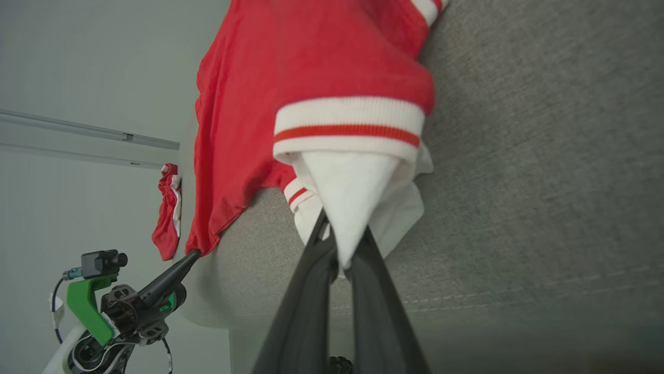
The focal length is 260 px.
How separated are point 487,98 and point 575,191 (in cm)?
4.5

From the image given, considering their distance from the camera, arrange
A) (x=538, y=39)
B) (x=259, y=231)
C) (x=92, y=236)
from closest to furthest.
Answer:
(x=538, y=39) < (x=259, y=231) < (x=92, y=236)

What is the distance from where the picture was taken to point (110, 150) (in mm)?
856

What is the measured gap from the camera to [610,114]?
7.7cm

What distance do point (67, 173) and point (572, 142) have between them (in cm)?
114.4

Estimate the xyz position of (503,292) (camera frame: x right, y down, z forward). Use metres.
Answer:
(0.070, 0.044, 0.103)

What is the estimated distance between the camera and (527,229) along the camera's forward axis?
0.10m

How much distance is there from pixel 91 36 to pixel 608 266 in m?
0.93

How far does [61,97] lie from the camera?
0.71 m

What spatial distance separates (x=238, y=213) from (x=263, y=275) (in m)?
0.07

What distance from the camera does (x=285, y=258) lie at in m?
0.21

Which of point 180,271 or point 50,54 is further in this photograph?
point 50,54

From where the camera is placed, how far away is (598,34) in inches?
3.04

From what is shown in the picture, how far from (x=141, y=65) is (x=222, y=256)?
0.69 metres

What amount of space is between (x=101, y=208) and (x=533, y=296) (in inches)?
42.21

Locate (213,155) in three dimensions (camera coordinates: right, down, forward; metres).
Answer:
(-0.153, -0.038, 0.334)

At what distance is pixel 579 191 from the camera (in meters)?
0.08

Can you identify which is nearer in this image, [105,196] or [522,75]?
[522,75]

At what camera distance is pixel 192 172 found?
1.388ft

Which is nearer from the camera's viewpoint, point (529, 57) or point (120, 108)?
point (529, 57)

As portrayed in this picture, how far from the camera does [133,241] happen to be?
2.673 ft

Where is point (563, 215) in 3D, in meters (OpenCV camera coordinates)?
(0.080, 0.011, 0.087)

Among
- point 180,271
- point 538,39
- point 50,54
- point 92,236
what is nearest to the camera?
point 538,39
